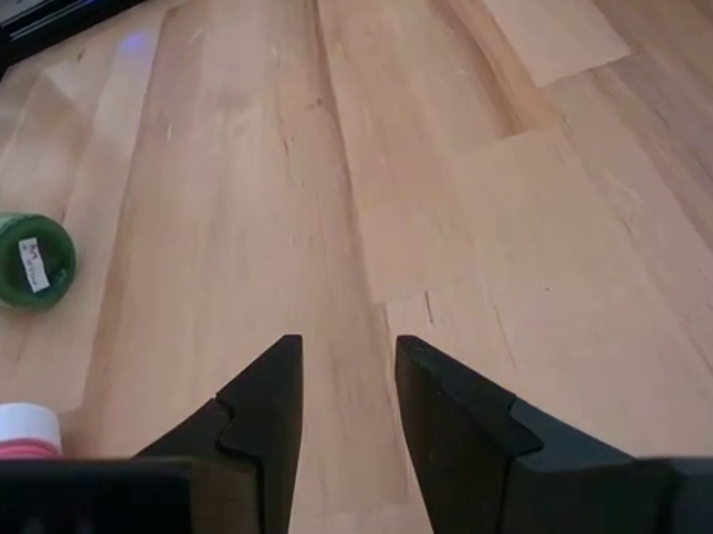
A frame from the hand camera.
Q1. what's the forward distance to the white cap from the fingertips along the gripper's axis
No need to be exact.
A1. 0.06m.

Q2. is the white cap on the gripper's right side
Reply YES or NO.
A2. NO.

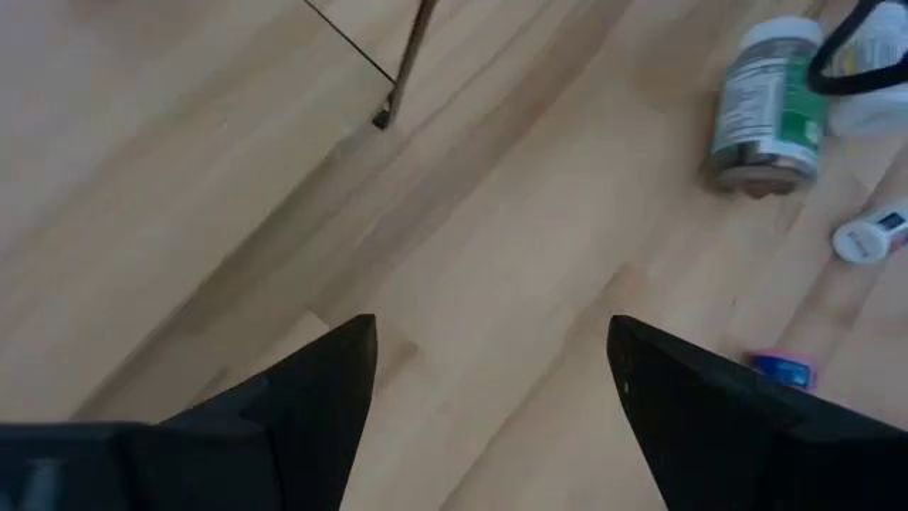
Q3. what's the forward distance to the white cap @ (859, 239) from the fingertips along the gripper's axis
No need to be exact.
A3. 0.24m.

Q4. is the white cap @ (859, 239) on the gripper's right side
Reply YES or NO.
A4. YES.

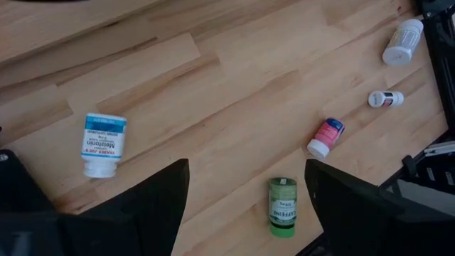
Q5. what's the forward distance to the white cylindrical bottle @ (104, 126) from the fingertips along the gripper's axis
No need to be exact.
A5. 0.19m.

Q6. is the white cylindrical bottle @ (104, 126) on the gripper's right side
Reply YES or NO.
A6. NO.

